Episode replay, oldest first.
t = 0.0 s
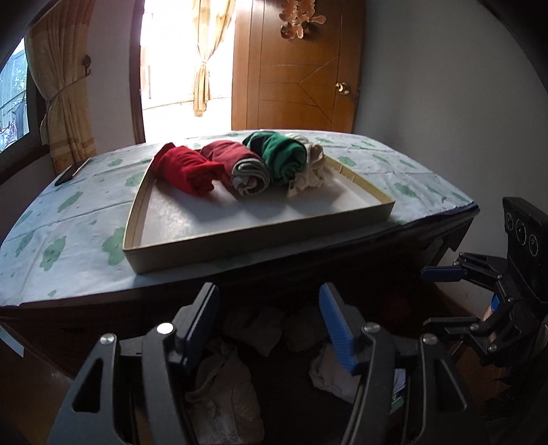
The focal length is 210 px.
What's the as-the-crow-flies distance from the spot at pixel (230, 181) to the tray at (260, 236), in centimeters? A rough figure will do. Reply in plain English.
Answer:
That's roughly 11cm.
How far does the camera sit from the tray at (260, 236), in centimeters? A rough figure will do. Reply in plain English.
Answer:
18cm or so.
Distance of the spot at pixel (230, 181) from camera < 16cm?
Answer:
No
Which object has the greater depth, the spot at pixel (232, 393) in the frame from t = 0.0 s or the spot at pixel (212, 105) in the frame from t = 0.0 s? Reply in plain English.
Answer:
That's the spot at pixel (212, 105) in the frame from t = 0.0 s.
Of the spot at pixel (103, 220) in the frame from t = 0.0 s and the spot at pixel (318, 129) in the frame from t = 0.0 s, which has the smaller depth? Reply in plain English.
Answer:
The spot at pixel (103, 220) in the frame from t = 0.0 s, I think.
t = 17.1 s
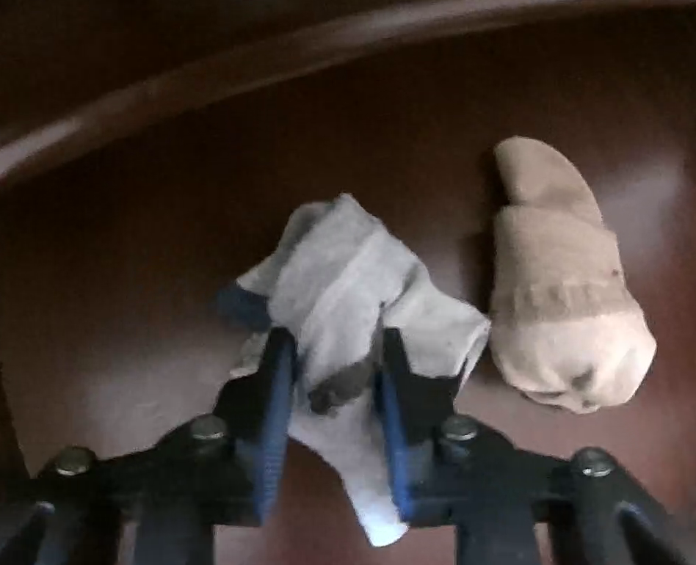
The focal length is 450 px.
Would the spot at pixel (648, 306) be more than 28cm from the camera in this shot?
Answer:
No
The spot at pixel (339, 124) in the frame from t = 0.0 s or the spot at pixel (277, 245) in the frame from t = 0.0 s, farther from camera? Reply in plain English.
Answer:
My answer is the spot at pixel (339, 124) in the frame from t = 0.0 s.
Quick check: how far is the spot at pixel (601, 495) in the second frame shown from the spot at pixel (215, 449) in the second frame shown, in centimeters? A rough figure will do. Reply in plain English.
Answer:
The distance is about 7cm.
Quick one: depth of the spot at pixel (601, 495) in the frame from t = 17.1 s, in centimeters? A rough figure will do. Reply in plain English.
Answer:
Approximately 6cm.
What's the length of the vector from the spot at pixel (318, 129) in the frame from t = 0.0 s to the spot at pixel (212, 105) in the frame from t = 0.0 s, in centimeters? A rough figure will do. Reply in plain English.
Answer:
My estimate is 220cm.
